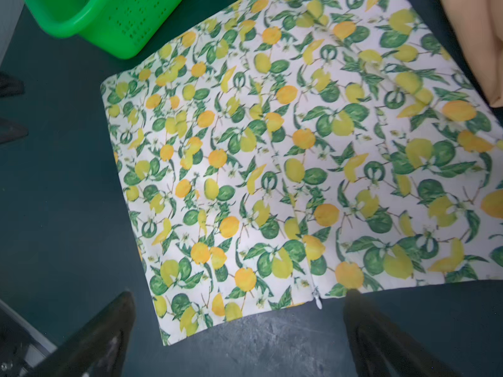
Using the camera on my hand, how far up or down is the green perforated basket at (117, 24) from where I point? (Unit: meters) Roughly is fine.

Up 0.14 m.

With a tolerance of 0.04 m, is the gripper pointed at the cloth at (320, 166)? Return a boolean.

False

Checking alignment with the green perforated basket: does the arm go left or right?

Left.

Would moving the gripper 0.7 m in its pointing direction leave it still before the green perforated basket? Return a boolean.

False

